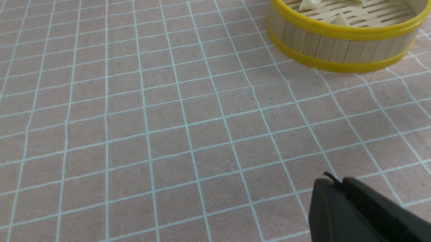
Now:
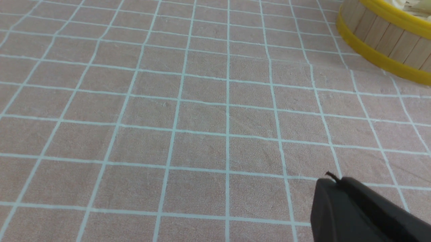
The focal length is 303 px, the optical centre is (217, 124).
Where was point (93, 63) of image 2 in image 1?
[68, 148]
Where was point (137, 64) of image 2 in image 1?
[106, 136]
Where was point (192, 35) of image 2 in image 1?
[144, 88]
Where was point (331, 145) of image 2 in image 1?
[282, 160]
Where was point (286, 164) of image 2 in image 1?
[249, 192]
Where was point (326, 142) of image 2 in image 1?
[278, 159]
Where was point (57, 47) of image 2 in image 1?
[32, 142]
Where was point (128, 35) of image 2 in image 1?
[89, 108]
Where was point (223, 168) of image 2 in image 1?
[201, 213]
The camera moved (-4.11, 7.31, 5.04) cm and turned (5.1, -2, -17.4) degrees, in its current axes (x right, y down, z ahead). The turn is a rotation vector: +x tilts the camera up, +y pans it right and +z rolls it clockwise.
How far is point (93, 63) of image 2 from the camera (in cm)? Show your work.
Same point in image 1: (68, 148)
Lens distortion: small
Without the rotation = (68, 148) rotated by (-5.1, 2, 17.4) degrees = (76, 131)
Parallax in y = 131 − 63 = 68 px
Pixels from centre = 131 − 124 = 7 px
Depth = (focal length × move down − pixels from centre × move ahead) ÷ parallax = (303 × 7.31 − 7 × 5.04) ÷ 68 = (2214.93 − 35.28) ÷ 68 = 2179.65 ÷ 68 = 32.1 cm
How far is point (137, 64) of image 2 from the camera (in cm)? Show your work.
Same point in image 1: (106, 136)
Lens distortion: small
Without the rotation = (106, 136) rotated by (-5.1, 2, 17.4) degrees = (115, 130)
Parallax in y = 130 − 64 = 66 px
Pixels from centre = 130 − 124 = 6 px
Depth = (focal length × move down − pixels from centre × move ahead) ÷ parallax = (303 × 7.31 − 6 × 5.04) ÷ 66 = (2214.93 − 30.24) ÷ 66 = 2184.69 ÷ 66 = 33.1 cm
